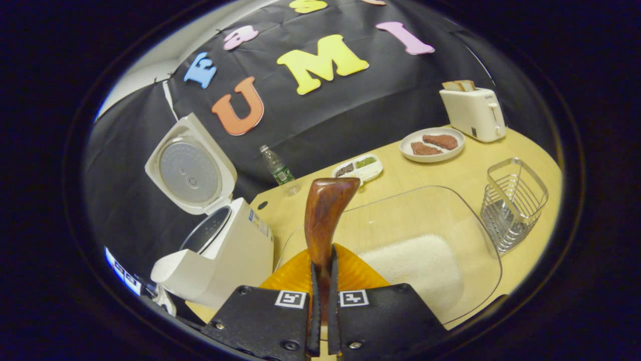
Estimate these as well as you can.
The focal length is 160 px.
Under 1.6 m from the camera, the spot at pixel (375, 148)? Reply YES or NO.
YES
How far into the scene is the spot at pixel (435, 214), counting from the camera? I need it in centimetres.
Roughly 22.9 cm.
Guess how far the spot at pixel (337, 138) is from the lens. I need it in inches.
The depth is 26.6 in.
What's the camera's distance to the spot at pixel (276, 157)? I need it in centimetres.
Estimated at 54.2 cm.
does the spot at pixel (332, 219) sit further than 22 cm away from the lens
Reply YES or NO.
NO
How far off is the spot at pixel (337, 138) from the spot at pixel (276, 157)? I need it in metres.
roughly 0.293 m
